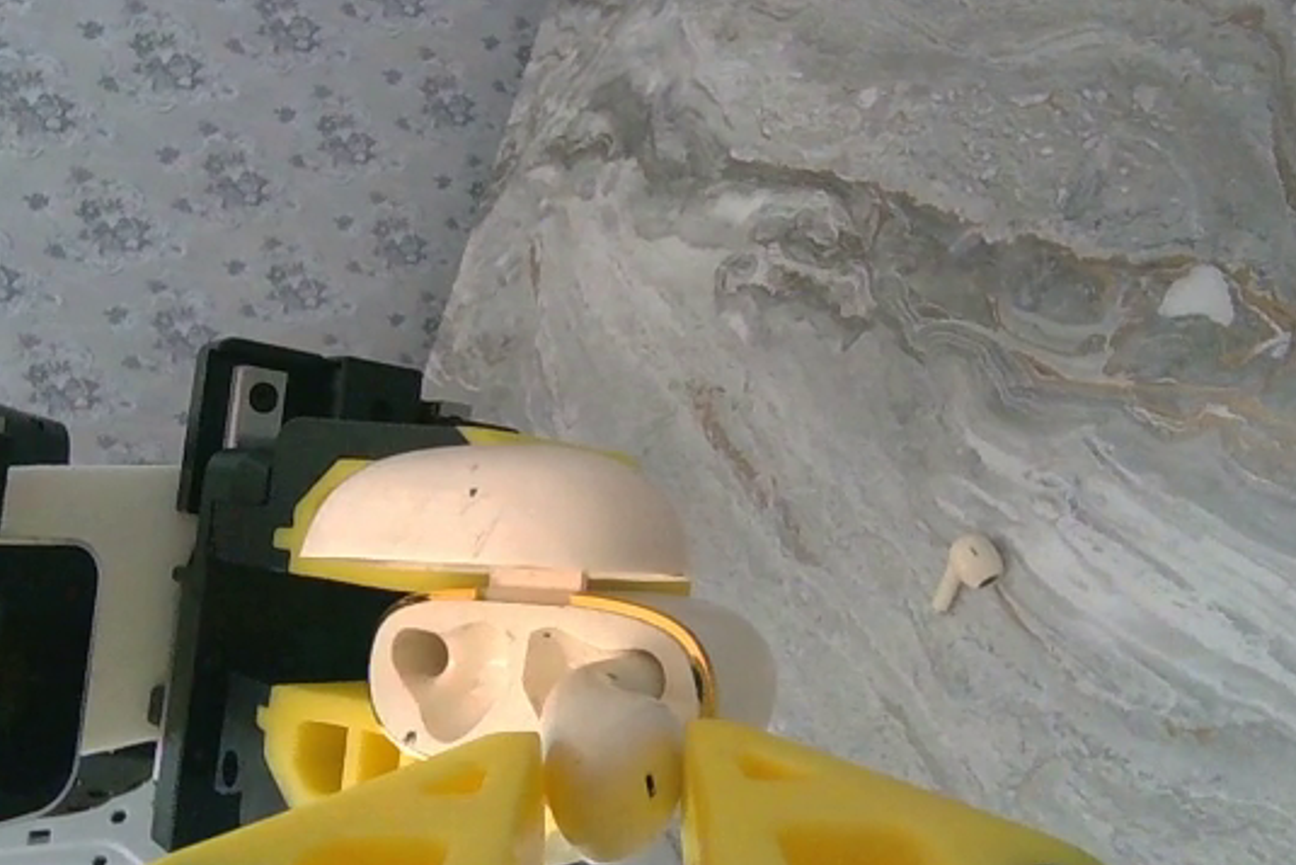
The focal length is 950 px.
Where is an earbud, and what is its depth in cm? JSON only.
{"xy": [611, 737], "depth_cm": 8.9}
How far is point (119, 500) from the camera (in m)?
0.17
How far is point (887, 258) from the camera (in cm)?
38.6
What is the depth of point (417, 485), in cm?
11.7
